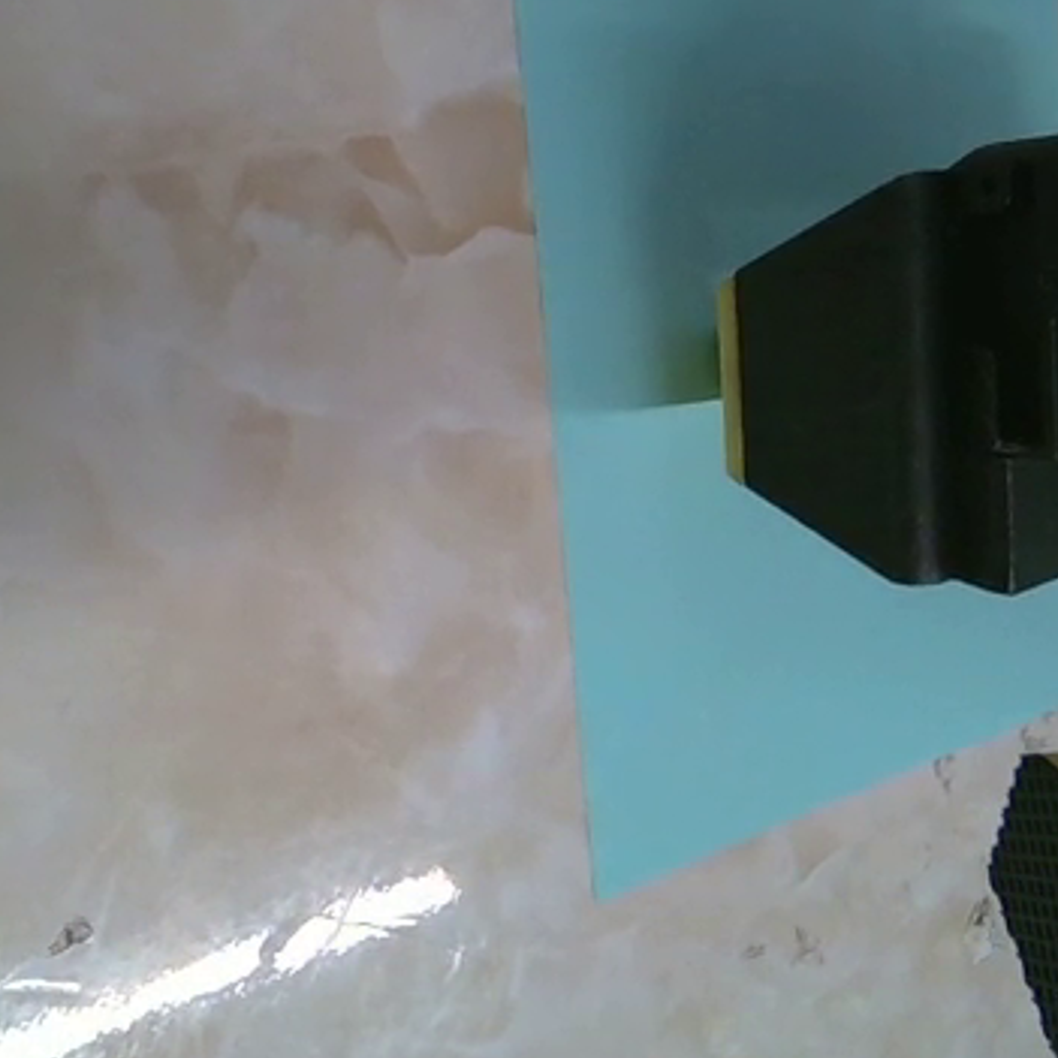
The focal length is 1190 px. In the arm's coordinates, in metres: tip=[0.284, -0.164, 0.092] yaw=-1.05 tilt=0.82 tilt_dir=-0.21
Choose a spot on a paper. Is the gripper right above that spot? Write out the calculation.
Paper: at (794, 634)
Where the gripper would land: (71, 685)
Offset right in the picture ≈ 0.149 m
Offset up in the picture ≈ -0.001 m
Picture right, in the arm's axes = (cos(yaw), sin(yaw)) = (cos(-1.05), sin(-1.05)) = (0.498, -0.867)
Picture up, in the arm's axes = (-sin(yaw), cos(yaw)) = (0.867, 0.498)
Move = offset right · picture right + offset up · picture up = 0.149 · (0.498, -0.867) + (-0.001) · (0.867, 0.498) = (0.073, -0.130) m
Goal = tip + move = (0.284, -0.164) + (0.073, -0.130) = (0.357, -0.294) m
Distance to move = √(0.073² + (-0.130)²) = 0.149 m
Lined up (within 0.02 m)? 0.149 ≥ 0.02, so no
